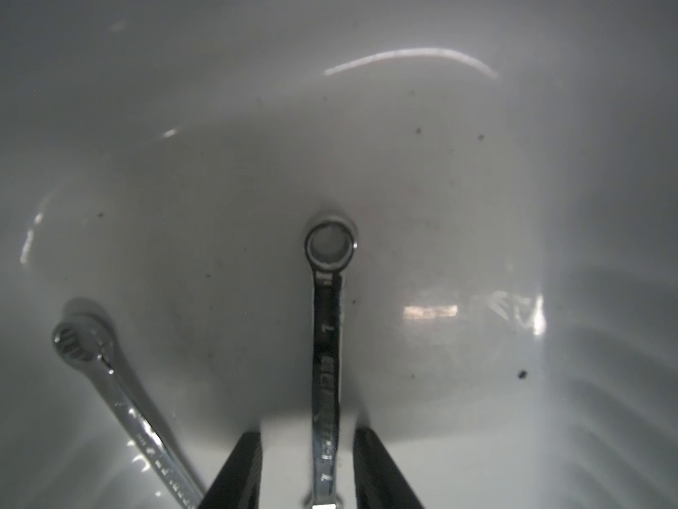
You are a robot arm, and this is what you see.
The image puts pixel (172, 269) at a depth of 6.9 cm.
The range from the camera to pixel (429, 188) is 6.7 cm.
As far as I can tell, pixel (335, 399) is 8.3 cm from the camera.
